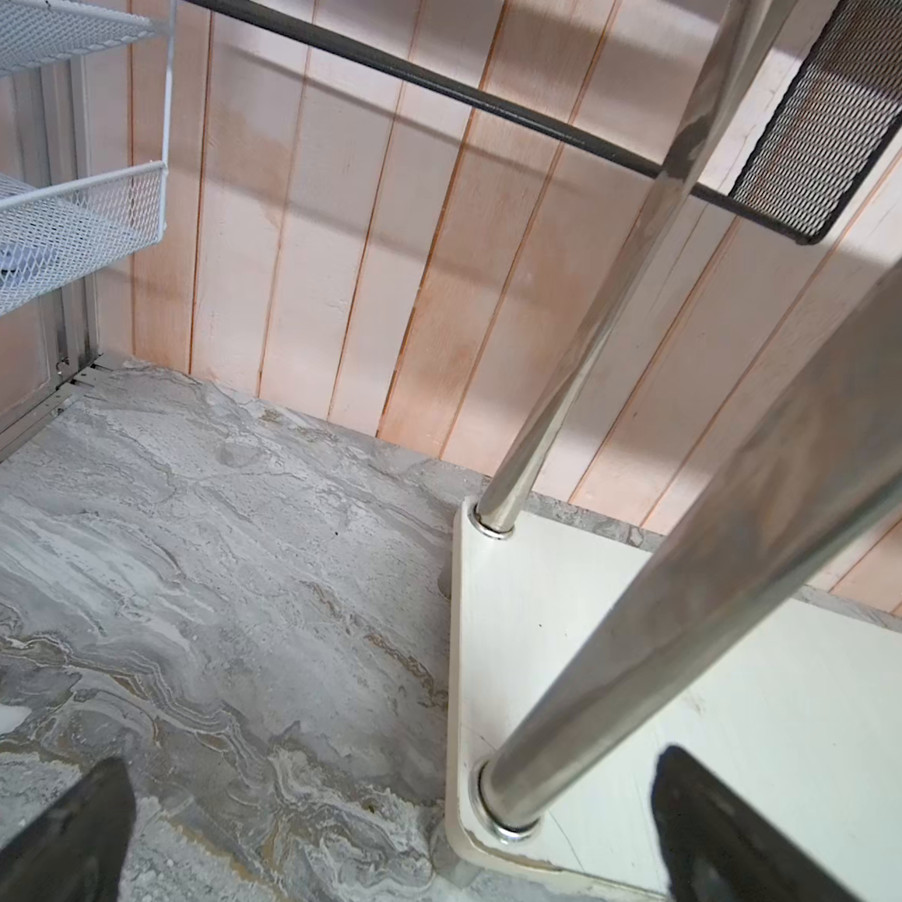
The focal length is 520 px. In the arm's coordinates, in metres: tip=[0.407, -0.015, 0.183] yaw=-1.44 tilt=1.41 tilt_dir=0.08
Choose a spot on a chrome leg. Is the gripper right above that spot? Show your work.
Chrome leg: at (851, 465)
Spot straight below the gripper: below the image
Gap right in the image ≈ 0.075 m
Gap up in the image ≈ 0.036 m
Image right, in the arm's axes = (cos(yaw), sin(yaw)) = (cos(-1.44), sin(-1.44)) = (0.130, -0.991)
Image up, in the arm's axes = (-sin(yaw), cos(yaw)) = (0.991, 0.130)
Move = gap right * image right + gap up * image up = 0.075 * (0.130, -0.991) + 0.036 * (0.991, 0.130) = (0.045, -0.070) m
Goal = tip + move = (0.407, -0.015) + (0.045, -0.070) = (0.452, -0.085) m
Distance to move = sqrt(0.045^2 + (-0.070)^2) = 0.083 m
Lined up (within 0.02 m)? 0.083 >= 0.02, so no
